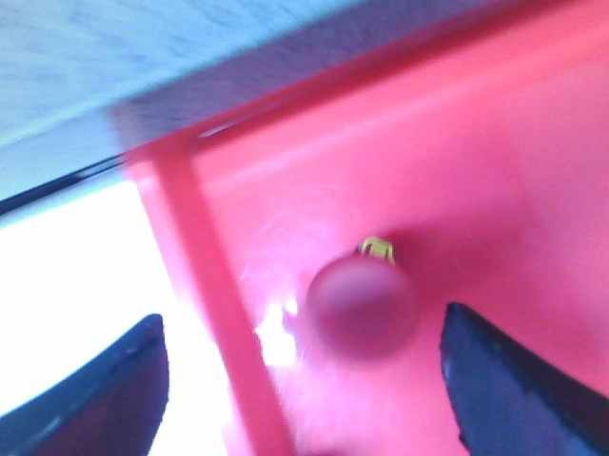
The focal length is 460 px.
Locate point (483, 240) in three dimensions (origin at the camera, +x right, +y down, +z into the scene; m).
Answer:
(0.085, 0.011, 0.225)

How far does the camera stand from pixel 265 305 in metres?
0.237

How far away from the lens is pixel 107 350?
94mm

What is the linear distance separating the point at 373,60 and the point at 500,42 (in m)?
0.065

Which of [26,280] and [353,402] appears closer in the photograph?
[353,402]

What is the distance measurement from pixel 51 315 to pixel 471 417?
0.230m

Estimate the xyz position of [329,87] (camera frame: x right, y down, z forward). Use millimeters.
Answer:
(11, -64, 227)

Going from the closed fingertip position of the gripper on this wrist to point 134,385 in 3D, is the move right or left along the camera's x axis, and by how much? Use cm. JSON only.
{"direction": "left", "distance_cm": 3.5}

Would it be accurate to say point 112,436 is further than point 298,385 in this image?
No

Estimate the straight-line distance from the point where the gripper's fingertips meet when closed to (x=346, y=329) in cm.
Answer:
4.3

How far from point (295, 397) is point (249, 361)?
0.030 meters

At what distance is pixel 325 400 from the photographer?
229mm

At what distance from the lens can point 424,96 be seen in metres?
0.232

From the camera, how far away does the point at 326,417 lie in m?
0.228

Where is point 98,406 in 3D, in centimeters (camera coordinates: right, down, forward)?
(-3.5, 3.1, 7.8)

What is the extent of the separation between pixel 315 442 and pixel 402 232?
0.363ft

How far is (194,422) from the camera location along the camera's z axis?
0.787 ft

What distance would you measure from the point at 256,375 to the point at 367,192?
4.14 inches

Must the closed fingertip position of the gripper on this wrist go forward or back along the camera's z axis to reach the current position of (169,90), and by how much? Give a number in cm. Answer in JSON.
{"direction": "forward", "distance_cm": 5.1}

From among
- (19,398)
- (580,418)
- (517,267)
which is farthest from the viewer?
(19,398)

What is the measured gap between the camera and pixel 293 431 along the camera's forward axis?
0.229 m

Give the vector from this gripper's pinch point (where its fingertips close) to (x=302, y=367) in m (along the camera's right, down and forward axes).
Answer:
(-0.004, 0.042, 0.115)

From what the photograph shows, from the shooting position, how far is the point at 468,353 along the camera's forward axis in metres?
0.099

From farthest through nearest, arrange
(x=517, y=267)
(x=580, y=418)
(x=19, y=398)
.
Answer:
1. (x=19, y=398)
2. (x=517, y=267)
3. (x=580, y=418)

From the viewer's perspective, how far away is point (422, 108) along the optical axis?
0.232m

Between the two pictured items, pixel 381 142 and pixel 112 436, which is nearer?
pixel 112 436

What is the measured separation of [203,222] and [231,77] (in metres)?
0.086
